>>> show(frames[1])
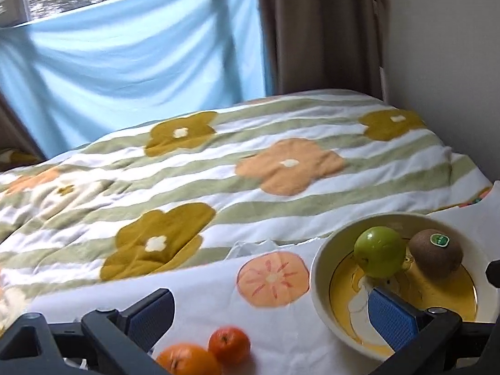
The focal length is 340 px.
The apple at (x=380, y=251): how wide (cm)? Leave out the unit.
5.4
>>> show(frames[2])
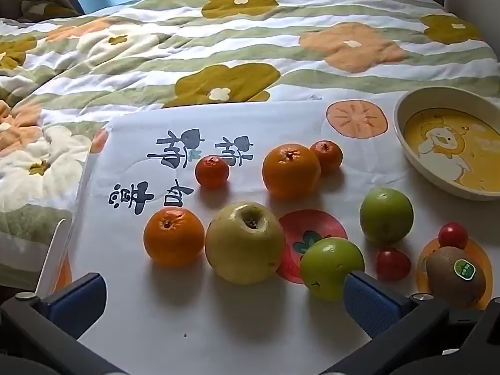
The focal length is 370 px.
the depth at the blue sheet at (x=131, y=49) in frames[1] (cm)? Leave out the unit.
132.8
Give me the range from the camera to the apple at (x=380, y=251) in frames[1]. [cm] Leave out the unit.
33.4
